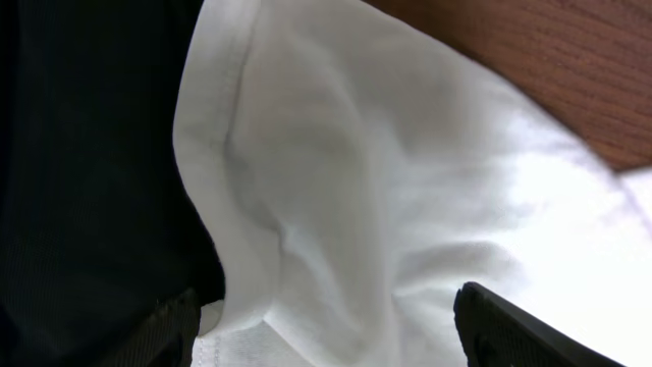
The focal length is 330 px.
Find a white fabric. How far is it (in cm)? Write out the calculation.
Position in the image: (388, 182)
Opposite edges: (184, 183), (617, 183)
Size in pixels = 617 - 184 = 433 px
Real size ≈ 20.2 cm
Distance = focal length · real size / size in pixels = 330 · 20.2 / 433 = 15.4 cm
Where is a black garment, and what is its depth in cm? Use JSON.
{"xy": [107, 250], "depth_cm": 13.4}
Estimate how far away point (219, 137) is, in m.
0.136
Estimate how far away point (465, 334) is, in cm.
8.8
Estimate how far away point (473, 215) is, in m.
0.152
